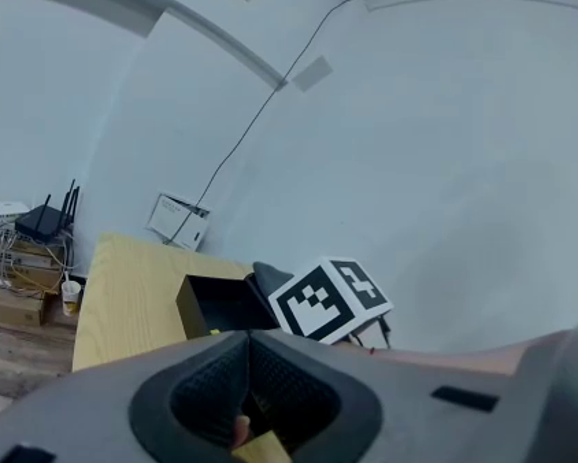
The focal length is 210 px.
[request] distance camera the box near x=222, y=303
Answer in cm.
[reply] 35.9 centimeters, roughly.
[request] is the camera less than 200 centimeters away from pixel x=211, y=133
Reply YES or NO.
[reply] YES
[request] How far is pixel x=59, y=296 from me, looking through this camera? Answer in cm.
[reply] Approximately 58.7 centimeters.
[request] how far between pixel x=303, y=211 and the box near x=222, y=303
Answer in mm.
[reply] roughly 500 millimeters
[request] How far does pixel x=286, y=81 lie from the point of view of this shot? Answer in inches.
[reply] Roughly 36.0 inches.
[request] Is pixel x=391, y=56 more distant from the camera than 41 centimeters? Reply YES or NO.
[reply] YES
